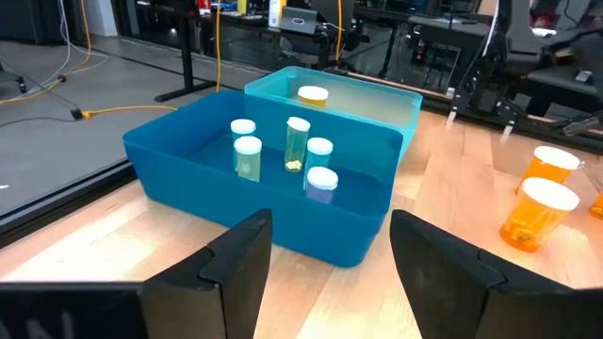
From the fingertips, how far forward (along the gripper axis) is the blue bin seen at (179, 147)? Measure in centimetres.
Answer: 25.4 cm
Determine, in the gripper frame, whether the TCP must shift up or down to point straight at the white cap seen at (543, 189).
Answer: down
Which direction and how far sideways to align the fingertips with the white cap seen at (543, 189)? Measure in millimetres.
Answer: right: 222 mm
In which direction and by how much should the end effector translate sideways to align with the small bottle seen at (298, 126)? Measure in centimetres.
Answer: left: 1.8 cm
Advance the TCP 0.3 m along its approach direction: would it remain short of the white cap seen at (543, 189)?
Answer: no
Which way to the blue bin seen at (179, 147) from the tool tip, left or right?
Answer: left
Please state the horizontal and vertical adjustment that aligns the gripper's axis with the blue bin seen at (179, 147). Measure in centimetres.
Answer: left: 16.0 cm; down: 4.0 cm
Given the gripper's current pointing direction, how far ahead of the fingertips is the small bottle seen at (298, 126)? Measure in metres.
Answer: 0.256 m
